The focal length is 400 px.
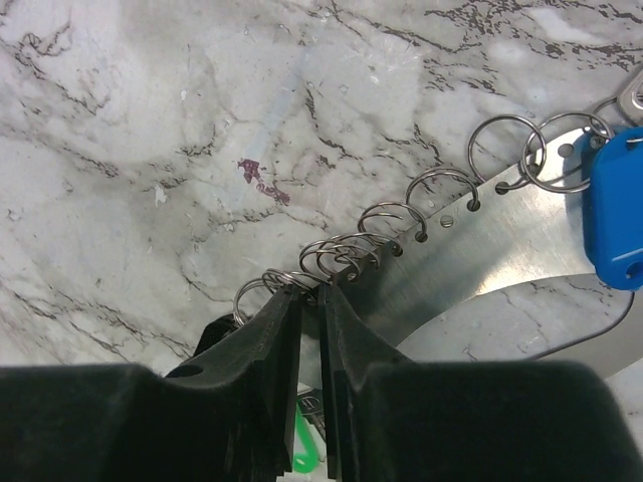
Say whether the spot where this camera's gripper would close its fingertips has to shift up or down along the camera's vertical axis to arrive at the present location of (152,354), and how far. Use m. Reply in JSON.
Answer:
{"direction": "down", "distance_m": 0.037}

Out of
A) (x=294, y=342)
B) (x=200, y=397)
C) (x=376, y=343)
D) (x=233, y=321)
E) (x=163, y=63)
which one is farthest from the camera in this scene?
(x=233, y=321)

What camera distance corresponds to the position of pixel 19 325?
22.8 centimetres

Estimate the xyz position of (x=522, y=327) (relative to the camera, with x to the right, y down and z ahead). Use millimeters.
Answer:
(70, 30, 139)

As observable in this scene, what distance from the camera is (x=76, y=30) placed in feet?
0.52

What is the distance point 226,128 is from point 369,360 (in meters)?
0.11

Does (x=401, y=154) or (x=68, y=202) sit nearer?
(x=401, y=154)

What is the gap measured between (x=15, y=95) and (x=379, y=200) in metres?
0.17

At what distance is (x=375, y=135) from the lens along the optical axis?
0.444ft

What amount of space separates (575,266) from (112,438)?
0.14m

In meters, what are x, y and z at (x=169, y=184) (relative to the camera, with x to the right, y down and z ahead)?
(-0.066, -0.025, 0.167)

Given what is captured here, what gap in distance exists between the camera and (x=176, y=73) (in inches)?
5.97

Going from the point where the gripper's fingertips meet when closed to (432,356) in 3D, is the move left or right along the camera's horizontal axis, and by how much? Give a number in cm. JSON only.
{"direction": "right", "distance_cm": 4.8}

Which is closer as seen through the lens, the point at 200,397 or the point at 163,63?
the point at 200,397

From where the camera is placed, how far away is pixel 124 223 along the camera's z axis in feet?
0.59

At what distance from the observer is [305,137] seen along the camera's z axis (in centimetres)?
14.3

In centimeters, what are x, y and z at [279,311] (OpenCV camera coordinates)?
(-1.3, 1.9, 11.2)

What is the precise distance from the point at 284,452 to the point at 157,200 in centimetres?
11.9

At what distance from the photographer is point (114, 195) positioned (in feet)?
0.58

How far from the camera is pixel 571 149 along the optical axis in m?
0.12

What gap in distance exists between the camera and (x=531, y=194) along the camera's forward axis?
4.93 inches

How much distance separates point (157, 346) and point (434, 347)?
13.6cm

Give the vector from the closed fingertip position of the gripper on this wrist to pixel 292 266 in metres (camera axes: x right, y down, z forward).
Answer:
(-0.007, -0.010, 0.011)

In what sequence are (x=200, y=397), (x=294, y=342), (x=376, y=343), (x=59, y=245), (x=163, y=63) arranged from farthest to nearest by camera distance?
(x=59, y=245), (x=163, y=63), (x=294, y=342), (x=376, y=343), (x=200, y=397)

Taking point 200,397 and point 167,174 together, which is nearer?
point 200,397

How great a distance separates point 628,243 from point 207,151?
0.15 m

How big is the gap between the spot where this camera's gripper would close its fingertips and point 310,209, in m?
0.03
